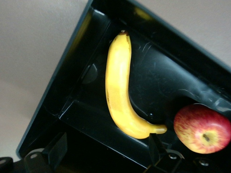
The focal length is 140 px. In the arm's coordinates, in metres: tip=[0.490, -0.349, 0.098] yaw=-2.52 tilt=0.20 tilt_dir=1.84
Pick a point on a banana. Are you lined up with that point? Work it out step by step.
Banana: pixel (120, 90)
Where the gripper would land: (113, 115)
Error right in the picture ≈ 0.014 m
Error up in the picture ≈ 0.043 m
Picture right, in the arm's axes = (cos(yaw), sin(yaw)) = (cos(-2.52), sin(-2.52)) = (-0.813, -0.582)
Picture up, in the arm's axes = (-sin(yaw), cos(yaw)) = (0.582, -0.813)
Move = error right × picture right + error up × picture up = 0.014 × (-0.813, -0.582) + 0.043 × (0.582, -0.813) = (0.014, -0.043) m
Goal = tip + move = (0.490, -0.349) + (0.014, -0.043) = (0.504, -0.392) m
Distance to move = √(0.014² + (-0.043)²) = 0.045 m
Lined up (within 0.02 m)? 0.045 ≥ 0.02, so no
